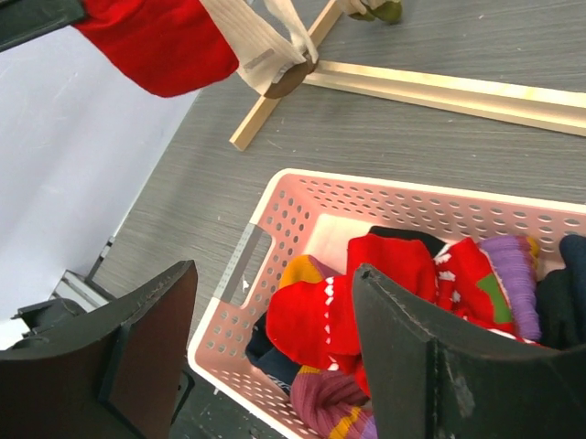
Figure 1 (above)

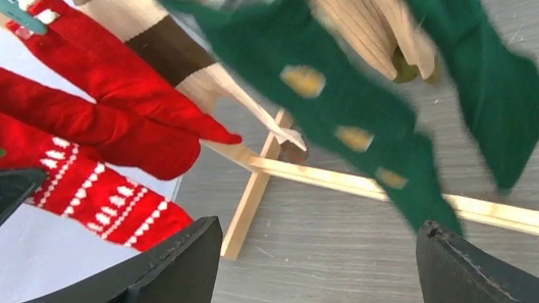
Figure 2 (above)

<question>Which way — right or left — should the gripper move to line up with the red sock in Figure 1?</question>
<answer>left</answer>
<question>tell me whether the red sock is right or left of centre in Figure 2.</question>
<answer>left</answer>
